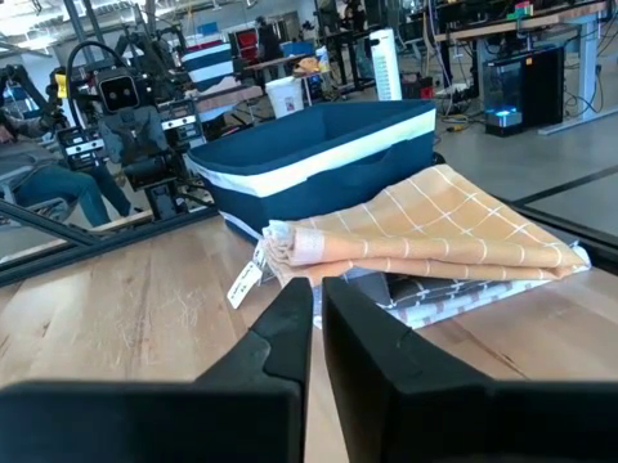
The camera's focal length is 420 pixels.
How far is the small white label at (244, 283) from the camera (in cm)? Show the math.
True size ≈ 5.1 cm
Opposite edges: (230, 302), (256, 267)
Size in the image = √((256 − 230)² + (302 − 267)²) = 44 px
Depth = focal length × true size / size in the image = 420 × 5.1 / 44 = 48.7 cm
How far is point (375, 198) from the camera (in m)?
0.488
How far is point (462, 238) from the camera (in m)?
0.338
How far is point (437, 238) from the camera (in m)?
0.331
